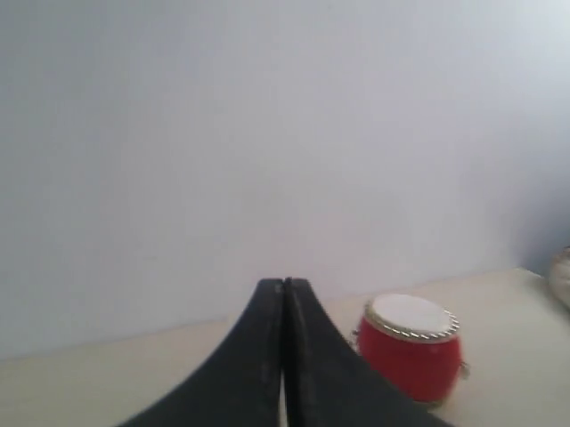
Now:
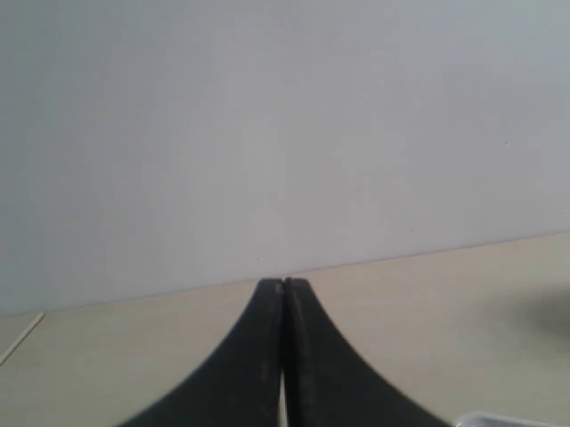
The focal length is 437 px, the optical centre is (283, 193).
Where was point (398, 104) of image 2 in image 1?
[199, 180]
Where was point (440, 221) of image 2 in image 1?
[229, 287]
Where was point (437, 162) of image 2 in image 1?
[231, 234]
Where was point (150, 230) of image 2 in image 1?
out of view
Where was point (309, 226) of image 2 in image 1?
[98, 292]
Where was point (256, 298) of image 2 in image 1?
on the gripper
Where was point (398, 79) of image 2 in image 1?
[201, 158]
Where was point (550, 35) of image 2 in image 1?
[326, 140]
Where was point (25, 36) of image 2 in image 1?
out of view
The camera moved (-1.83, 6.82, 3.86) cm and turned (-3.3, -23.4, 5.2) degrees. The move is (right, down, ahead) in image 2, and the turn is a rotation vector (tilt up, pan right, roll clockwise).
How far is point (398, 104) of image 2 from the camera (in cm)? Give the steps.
In image 1: (199, 180)
Lens distortion: small
Corrected for the turn = (199, 180) rotated by (3.3, 23.4, -5.2) degrees = (378, 154)
Parallax in y = 154 - 104 = 50 px
Pixels from centre = 154 - 193 = -39 px
Depth = (focal length * move down - pixels from centre * move ahead) / parallax = (437 * 6.82 - (-39) * 3.86) / 50 = (2980.34 - (-150.54)) / 50 = 3130.88 / 50 = 62.6 cm
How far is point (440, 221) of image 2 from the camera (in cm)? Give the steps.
In image 1: (229, 287)
Lens distortion: small
Corrected for the turn = (229, 287) rotated by (3.3, 23.4, -5.2) degrees = (419, 260)
Parallax in y = 260 - 221 = 39 px
Pixels from centre = 260 - 193 = 67 px
Depth = (focal length * move down - pixels from centre * move ahead) / parallax = (437 * 6.82 - 67 * 3.86) / 39 = (2980.34 - 258.62) / 39 = 2721.72 / 39 = 69.8 cm
